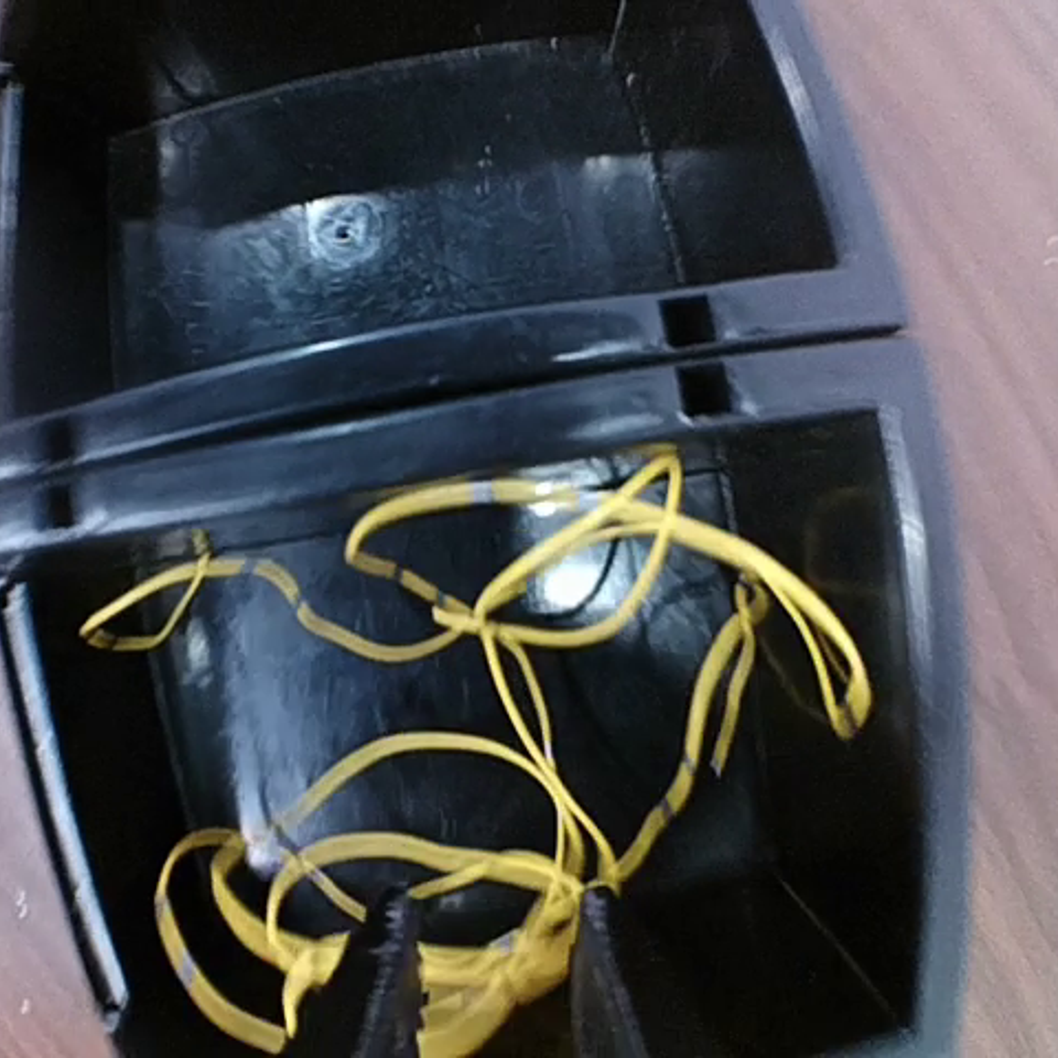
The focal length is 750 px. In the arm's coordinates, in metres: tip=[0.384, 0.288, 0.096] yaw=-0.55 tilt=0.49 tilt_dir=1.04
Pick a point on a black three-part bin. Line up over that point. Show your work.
Black three-part bin: pixel (320, 254)
Where the gripper would land: (499, 783)
Offset right in the picture: about -0.041 m
Offset up in the picture: about 0.128 m
Picture right, in the arm's axes = (cos(yaw), sin(yaw)) = (cos(-0.55), sin(-0.55)) = (0.853, -0.523)
Picture up, in the arm's axes = (-sin(yaw), cos(yaw)) = (0.523, 0.853)
Move = offset right * picture right + offset up * picture up = -0.041 * (0.853, -0.523) + 0.128 * (0.523, 0.853) = (0.032, 0.131) m
Goal = tip + move = (0.384, 0.288) + (0.032, 0.131) = (0.416, 0.419) m
Length of the move = sqrt(0.032^2 + 0.131^2) = 0.135 m
Lined up to begin with (within 0.02 m)? 0.135 >= 0.02, so no
